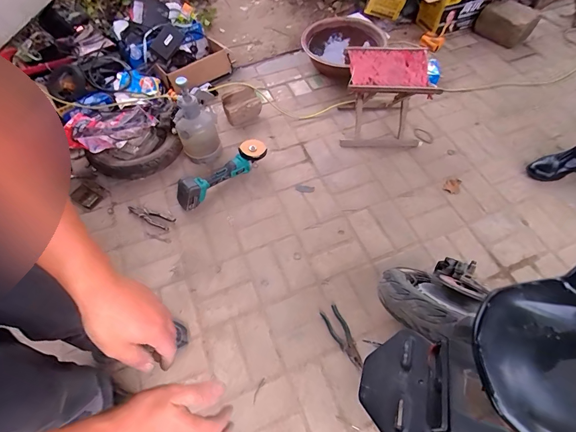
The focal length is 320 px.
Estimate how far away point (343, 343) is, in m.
0.936
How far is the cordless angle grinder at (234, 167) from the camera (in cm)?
116.3
